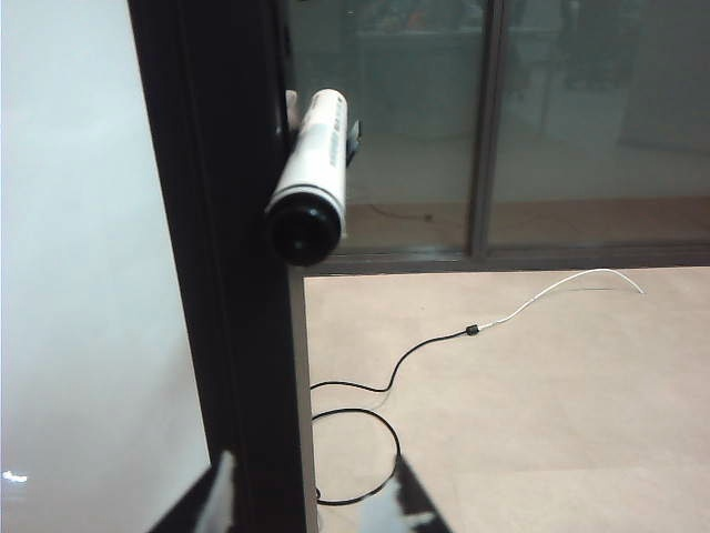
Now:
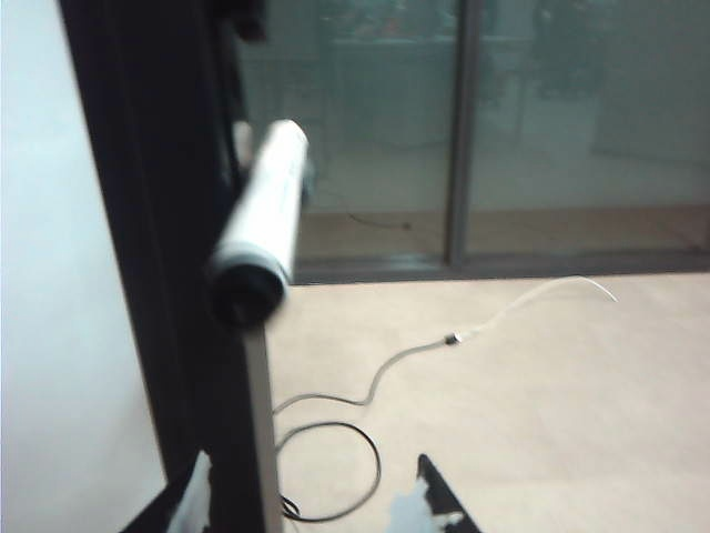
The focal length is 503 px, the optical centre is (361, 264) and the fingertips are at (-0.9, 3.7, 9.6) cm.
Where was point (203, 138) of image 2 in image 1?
[258, 93]
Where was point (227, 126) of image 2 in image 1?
[281, 81]
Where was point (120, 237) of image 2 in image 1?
[173, 191]
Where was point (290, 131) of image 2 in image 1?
[333, 97]
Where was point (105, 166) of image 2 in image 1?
[161, 122]
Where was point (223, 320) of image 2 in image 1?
[282, 254]
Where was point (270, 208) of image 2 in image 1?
[324, 158]
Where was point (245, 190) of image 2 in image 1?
[298, 145]
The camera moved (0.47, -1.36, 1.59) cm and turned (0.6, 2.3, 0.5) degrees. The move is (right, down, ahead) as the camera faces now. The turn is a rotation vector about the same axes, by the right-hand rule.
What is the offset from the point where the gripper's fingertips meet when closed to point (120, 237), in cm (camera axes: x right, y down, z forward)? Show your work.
Same point in image 1: (173, 191)
Lens distortion: small
Corrected for the turn = (173, 191) rotated by (-0.6, -2.3, -0.5) degrees = (149, 197)
Parallax in y = 197 - 237 = -40 px
Pixels from centre = 197 - 264 = -67 px
Depth = (focal length · move down - pixels from centre · move ahead) / parallax = (503 · (-1.36) - (-67) · 1.59) / (-40) = (-684.08 - (-106.53)) / (-40) = -577.55 / (-40) = 14.4 cm
Right of the camera = (x - centre x) · depth / focal length = (120 - 361) · 14.4 / 503 = -6.9 cm
Down from the camera = (y - centre y) · depth / focal length = (237 - 264) · 14.4 / 503 = -0.8 cm
Offset = (right, down, depth) - fingertips = (-6.9, -0.8, 14.4) - (-0.9, 3.7, 9.6) = (-6.0, -4.5, 4.8) cm
Would the fingertips close on that exact spot? no
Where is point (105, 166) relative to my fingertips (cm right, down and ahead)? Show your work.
Same point in image 1: (161, 122)
Lens distortion: small
Corrected for the turn = (161, 122) rotated by (-0.6, -2.3, -0.5) degrees = (137, 127)
Parallax in y = 127 - 166 = -39 px
Pixels from centre = 127 - 264 = -137 px
Depth = (focal length · move down - pixels from centre · move ahead) / parallax = (503 · (-1.36) - (-137) · 1.59) / (-39) = (-684.08 - (-217.83)) / (-39) = -466.25 / (-39) = 12.0 cm
Right of the camera = (x - centre x) · depth / focal length = (105 - 361) · 12.0 / 503 = -6.1 cm
Down from the camera = (y - centre y) · depth / focal length = (166 - 264) · 12.0 / 503 = -2.3 cm
Offset = (right, down, depth) - fingertips = (-6.1, -2.3, 12.0) - (-0.9, 3.7, 9.6) = (-5.2, -6.0, 2.4) cm
Would the fingertips close on that exact spot? no
